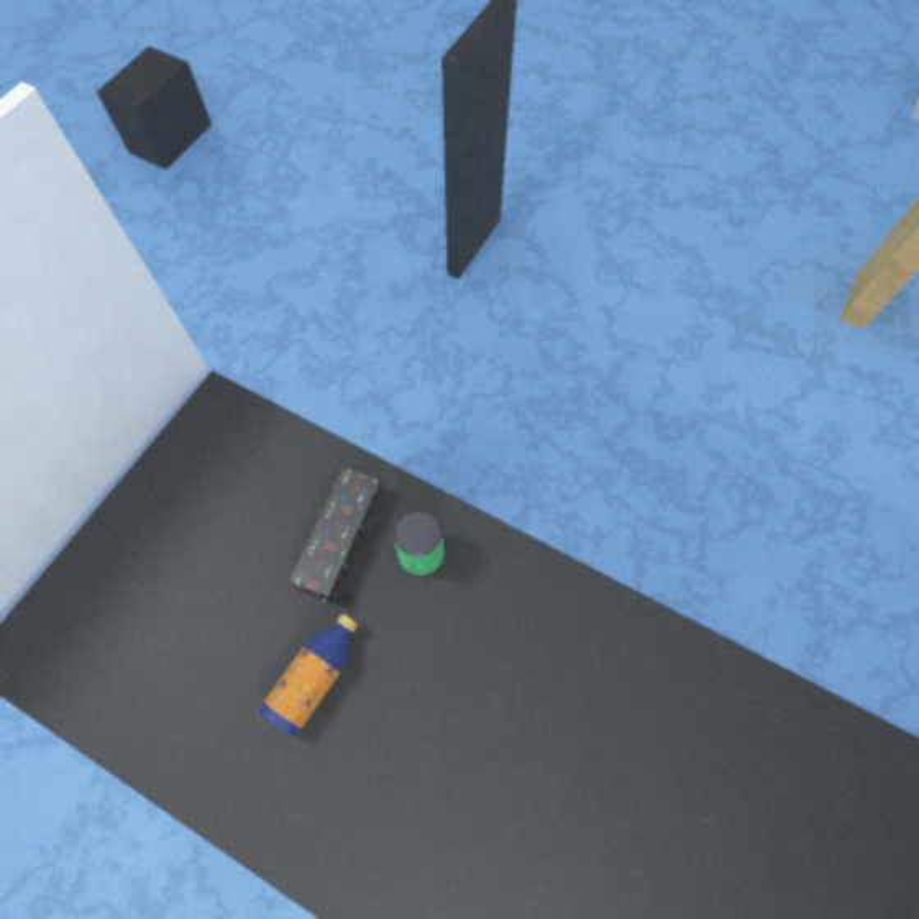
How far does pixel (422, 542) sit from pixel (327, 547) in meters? 0.163 m
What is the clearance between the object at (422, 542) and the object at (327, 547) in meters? 0.064 m
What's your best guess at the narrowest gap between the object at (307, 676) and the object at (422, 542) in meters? 0.117 m
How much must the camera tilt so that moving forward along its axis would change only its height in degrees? 25 deg
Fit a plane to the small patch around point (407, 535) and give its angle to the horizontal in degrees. 0 deg
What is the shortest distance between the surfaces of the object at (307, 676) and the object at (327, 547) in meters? 0.030 m
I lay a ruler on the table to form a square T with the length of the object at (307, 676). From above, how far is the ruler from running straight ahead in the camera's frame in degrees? 57 deg
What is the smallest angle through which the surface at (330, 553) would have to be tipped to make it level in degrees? 0 deg
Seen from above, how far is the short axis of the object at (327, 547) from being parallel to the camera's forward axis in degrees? 70 deg
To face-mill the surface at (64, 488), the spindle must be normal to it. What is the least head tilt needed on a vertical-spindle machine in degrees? 90 deg
